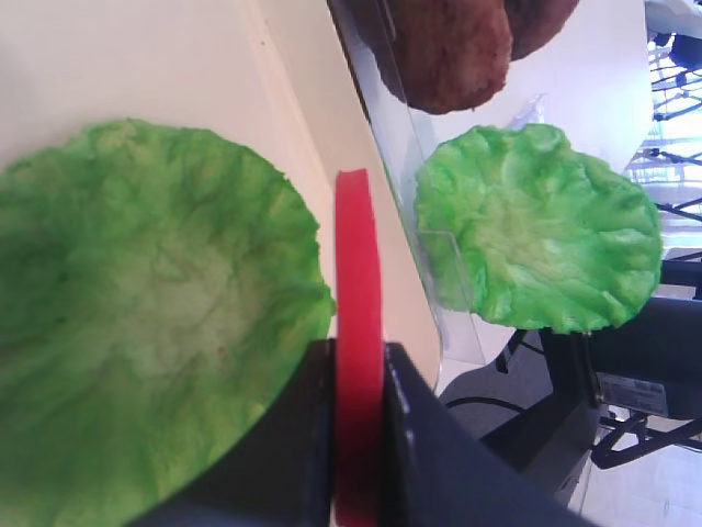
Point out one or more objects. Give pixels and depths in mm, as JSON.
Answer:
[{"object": "tomato slice", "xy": [357, 273], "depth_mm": 98}, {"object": "lettuce", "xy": [143, 318], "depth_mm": 146}]

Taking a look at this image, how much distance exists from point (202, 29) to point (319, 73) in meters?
0.044

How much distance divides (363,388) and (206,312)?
8.2 centimetres

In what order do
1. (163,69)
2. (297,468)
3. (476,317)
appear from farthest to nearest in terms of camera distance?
(476,317) > (163,69) > (297,468)

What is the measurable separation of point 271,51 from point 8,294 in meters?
0.120

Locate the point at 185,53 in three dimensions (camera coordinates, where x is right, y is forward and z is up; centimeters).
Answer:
(-5.3, 17.2, 5.9)

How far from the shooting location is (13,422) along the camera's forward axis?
12.5 cm

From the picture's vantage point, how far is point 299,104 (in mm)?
209

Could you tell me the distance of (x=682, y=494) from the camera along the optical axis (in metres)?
2.621

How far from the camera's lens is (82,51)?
0.149 meters

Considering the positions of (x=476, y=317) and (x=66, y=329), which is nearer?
(x=66, y=329)

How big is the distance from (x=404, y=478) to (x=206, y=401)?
107 millimetres

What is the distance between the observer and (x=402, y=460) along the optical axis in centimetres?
7.3

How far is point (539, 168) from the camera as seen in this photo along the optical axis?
23.1 cm

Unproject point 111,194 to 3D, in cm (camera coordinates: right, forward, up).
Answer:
(-6.2, 13.9, 1.1)

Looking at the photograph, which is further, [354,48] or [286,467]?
[354,48]

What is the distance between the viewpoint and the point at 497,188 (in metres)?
0.248

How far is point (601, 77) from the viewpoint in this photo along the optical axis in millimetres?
430
